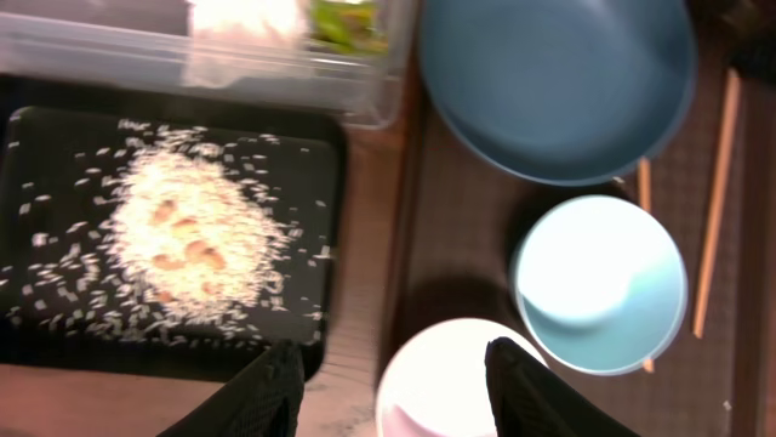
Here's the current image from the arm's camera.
Q: Tell me the move, in the camera's own directions (left/right, up/down, forward/back), that brings the black tray at <63, 126> to where the light blue bowl at <599, 277> is. Report lengths in inches. Round it.
A: Right 16 in, then down 5 in, then forward 0 in
Q: Across the image, toward the black tray at <63, 126>, which way does the dark blue dish at <559, 77> need to go? Left or right?
A: Left
Q: To get the dark blue dish at <559, 77> onto the light blue bowl at <599, 277>, is the required image direction down or up?
A: Down
Q: Is the width of the light blue bowl at <599, 277> over 2.1 in? Answer yes or no.
A: Yes
